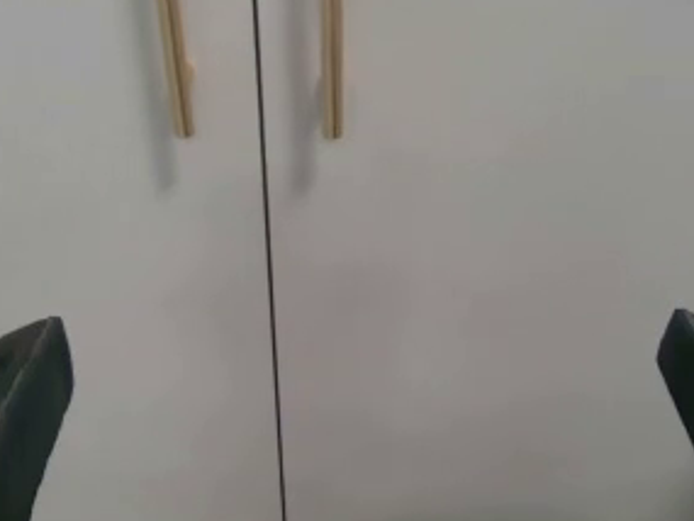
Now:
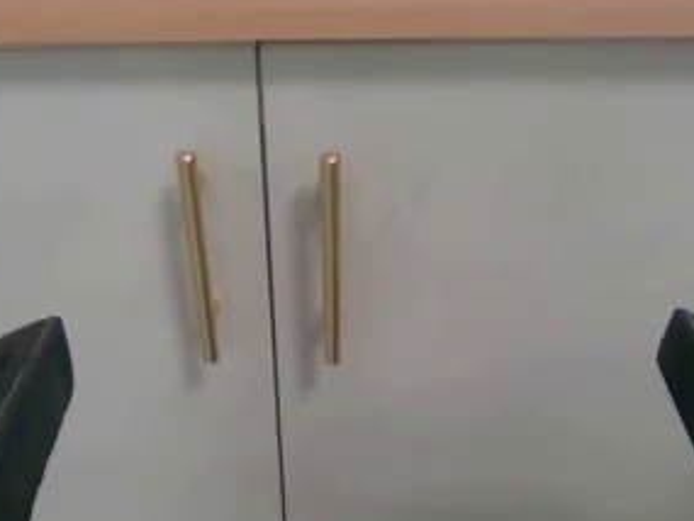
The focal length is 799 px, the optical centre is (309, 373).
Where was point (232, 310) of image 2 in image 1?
[210, 72]
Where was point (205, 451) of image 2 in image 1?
[182, 280]
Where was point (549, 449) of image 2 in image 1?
[587, 278]
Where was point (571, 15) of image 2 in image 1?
out of view
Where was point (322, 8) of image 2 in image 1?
out of view
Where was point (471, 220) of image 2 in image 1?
out of view
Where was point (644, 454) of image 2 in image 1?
out of view
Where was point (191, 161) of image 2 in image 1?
out of view
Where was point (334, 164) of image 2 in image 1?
out of view
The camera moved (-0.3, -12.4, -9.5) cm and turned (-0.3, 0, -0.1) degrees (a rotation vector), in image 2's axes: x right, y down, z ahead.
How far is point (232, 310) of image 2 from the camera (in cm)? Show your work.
Same point in image 1: (210, 72)
Lens distortion: small
Corrected for the turn = (210, 72) rotated by (0.3, 0, 0.1) degrees = (210, 67)
Shift in y = 67 - 310 = -243 px
Pixels from centre = 67 - 373 = -306 px
Depth = (focal length × move down - pixels from centre × move ahead) / shift = (799 × (-12.4) - (-306) × (-9.5)) / (-243) = (-9907.6 - 2907) / (-243) = -12814.6 / (-243) = 52.7 cm
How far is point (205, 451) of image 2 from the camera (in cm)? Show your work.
Same point in image 1: (182, 280)
Lens distortion: small
Corrected for the turn = (182, 280) rotated by (0.3, 0, 0.1) degrees = (182, 276)
Shift in y = 276 - 451 = -175 px
Pixels from centre = 276 - 373 = -97 px
Depth = (focal length × move down - pixels from centre × move ahead) / shift = (799 × (-12.4) - (-97) × (-9.5)) / (-175) = (-9907.6 - 921.5) / (-175) = -10829.1 / (-175) = 61.9 cm
